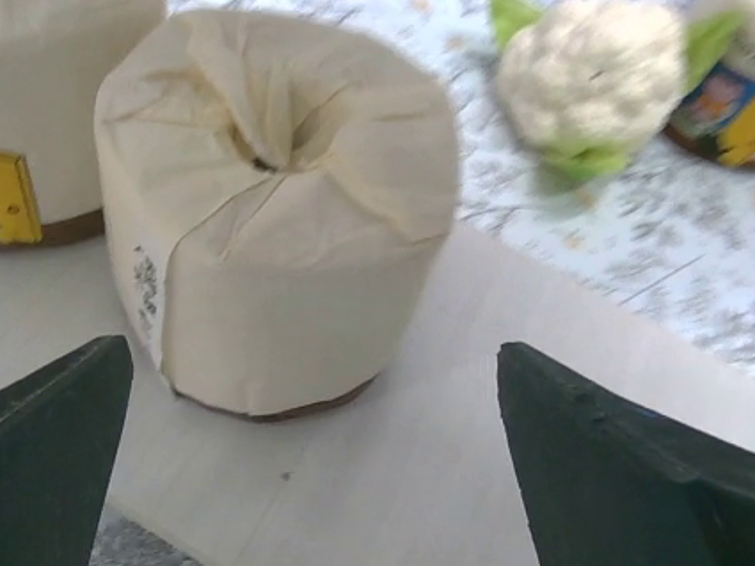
<question>Where's the cauliflower at (594, 71) relative to the claw, left or right?</question>
<answer>Right</answer>
<question>The cauliflower at (594, 71) — how far ahead of the fingertips along the approach axis? Measure in inches. No need to be exact.</question>
<answer>11 inches</answer>
<question>How far must the arm move sideways so the gripper is aligned with the printed label at (732, 114)? Measure in inches. No need to be exact.</question>
<answer>11 inches right</answer>
